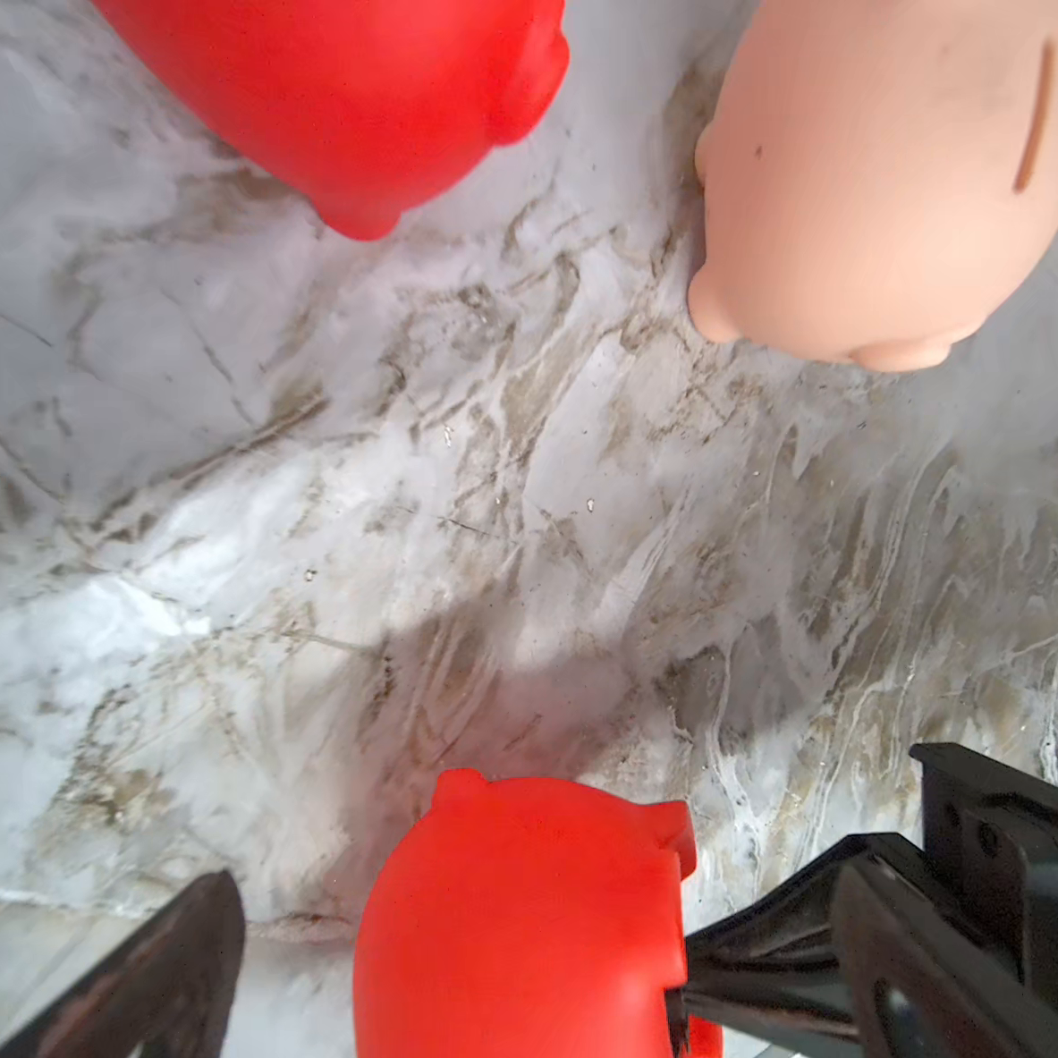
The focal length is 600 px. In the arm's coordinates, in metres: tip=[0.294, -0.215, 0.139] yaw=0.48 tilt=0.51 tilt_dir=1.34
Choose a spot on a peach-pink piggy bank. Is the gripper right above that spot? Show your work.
Peach-pink piggy bank: at (894, 139)
Spot straight below the gripper: (419, 676)
Gap right in the picture ~ 0.107 m
Gap up in the picture ~ 0.143 m
Picture right, in the arm's axes = (cos(yaw), sin(yaw)) = (cos(0.48), sin(0.48)) = (0.887, 0.462)
Picture up, in the arm's axes = (-sin(yaw), cos(yaw)) = (-0.462, 0.887)
Move = gap right * picture right + gap up * picture up = 0.107 * (0.887, 0.462) + 0.143 * (-0.462, 0.887) = (0.029, 0.176) m
Target = tip + move = (0.294, -0.215) + (0.029, 0.176) = (0.323, -0.039) m
Length of the move = sqrt(0.029**2 + 0.176**2) = 0.178 m
Lined up (within 0.02 m)? 0.178 >= 0.02, so no
